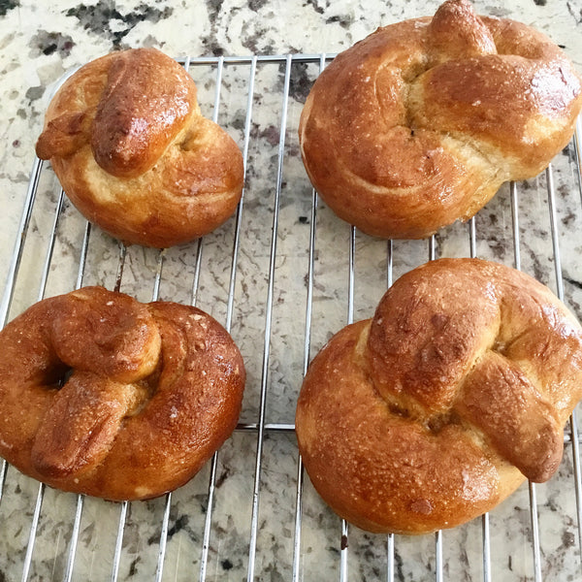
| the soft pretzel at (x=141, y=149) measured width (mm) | 98 |
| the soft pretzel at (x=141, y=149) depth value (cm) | 43.1 |
